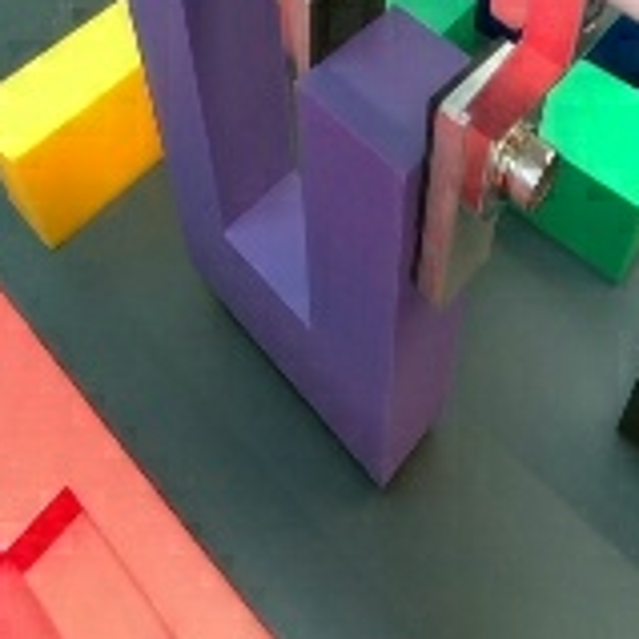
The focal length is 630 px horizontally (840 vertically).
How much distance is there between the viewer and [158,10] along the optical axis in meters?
0.168

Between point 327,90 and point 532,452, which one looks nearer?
point 327,90

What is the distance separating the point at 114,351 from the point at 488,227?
154 mm

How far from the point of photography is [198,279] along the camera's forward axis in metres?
0.251

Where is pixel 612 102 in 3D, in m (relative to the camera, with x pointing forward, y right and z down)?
(0.236, 0.113, -0.063)

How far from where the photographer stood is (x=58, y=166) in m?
0.250

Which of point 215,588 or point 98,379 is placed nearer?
point 215,588

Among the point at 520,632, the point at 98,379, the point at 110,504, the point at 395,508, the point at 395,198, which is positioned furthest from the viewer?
the point at 98,379

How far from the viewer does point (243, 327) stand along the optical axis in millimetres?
238

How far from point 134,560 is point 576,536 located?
0.130 m

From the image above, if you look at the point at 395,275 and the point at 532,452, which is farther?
the point at 532,452

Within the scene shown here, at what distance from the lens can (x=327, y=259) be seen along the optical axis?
6.20 inches

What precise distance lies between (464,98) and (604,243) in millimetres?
141

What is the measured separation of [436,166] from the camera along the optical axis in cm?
11.8

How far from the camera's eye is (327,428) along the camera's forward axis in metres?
0.215

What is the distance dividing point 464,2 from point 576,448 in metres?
0.156

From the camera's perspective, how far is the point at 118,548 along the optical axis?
141mm

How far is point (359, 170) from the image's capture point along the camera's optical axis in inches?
5.07

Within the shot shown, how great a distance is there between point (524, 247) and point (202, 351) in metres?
0.128

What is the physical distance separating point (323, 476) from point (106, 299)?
105mm

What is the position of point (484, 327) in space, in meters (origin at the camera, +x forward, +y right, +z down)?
(0.229, 0.061, 0.002)

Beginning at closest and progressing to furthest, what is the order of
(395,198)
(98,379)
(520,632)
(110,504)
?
1. (395,198)
2. (110,504)
3. (520,632)
4. (98,379)

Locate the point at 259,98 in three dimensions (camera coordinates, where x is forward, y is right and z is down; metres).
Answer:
(0.191, -0.018, -0.050)
